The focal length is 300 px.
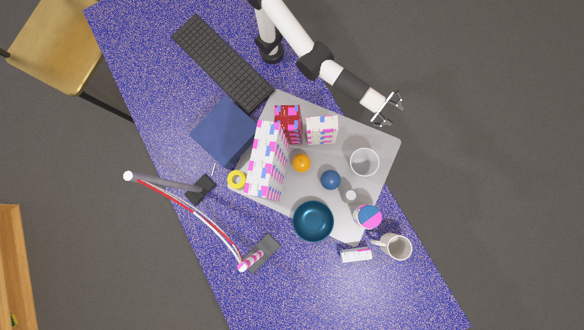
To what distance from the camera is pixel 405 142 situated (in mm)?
1636

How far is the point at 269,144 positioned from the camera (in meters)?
0.76

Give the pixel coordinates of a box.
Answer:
[225,133]

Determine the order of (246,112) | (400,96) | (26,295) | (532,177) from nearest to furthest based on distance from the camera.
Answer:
(400,96), (246,112), (532,177), (26,295)

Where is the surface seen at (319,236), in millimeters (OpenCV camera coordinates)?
(90, 230, 984)

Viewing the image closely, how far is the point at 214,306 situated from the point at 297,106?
4.021 feet

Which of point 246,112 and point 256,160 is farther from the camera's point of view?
point 246,112

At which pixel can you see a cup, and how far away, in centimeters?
[364,162], 102.0 centimeters

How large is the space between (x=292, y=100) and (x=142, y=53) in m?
0.60

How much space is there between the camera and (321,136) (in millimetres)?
939

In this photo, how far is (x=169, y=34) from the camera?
1158mm

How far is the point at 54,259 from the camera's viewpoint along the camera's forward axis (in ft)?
5.54

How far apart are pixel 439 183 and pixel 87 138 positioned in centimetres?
199.1

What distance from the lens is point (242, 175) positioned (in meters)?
1.03

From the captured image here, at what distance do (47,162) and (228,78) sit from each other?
1.41 m

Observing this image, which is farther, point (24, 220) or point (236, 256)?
point (24, 220)

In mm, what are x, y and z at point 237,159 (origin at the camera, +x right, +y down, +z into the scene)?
(-188, -20, 1058)

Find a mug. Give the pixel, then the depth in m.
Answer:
[395,246], 0.974 m

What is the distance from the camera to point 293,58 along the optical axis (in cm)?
110.4

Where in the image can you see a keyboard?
[222, 64]

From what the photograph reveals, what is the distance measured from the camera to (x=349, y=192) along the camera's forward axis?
918mm
